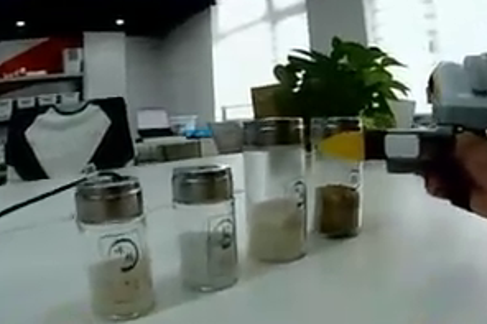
The plant lies at roughly 0.86m from the camera.
The seasoning bottle located at (203,188) lies at roughly 0.23m from the camera.
To grasp the seasoning bottle located at (203,188), the gripper must open about 0.04m.
Measured end to end, the seasoning bottle located at (203,188) is approximately 0.09m.
